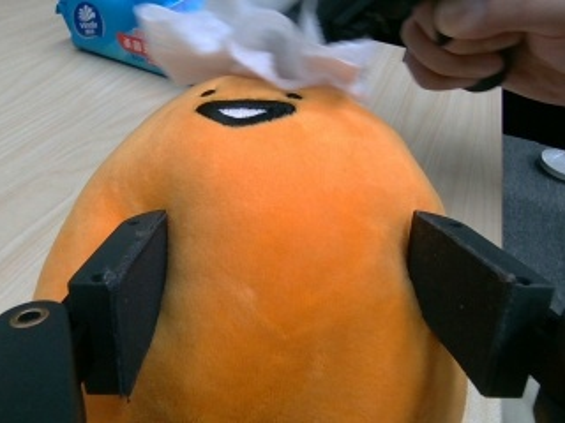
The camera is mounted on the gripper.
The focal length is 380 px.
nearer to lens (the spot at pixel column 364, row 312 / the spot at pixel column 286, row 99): spot at pixel column 364, row 312
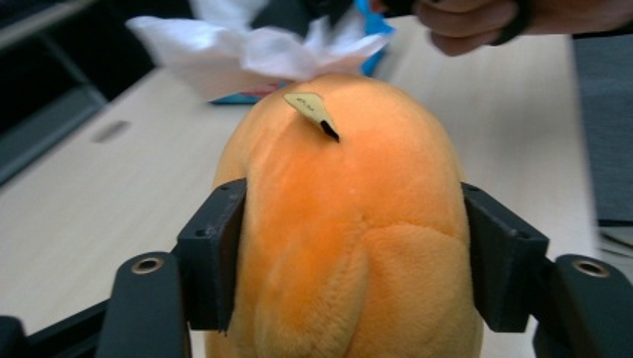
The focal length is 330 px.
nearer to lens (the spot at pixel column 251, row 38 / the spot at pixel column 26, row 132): spot at pixel column 251, row 38
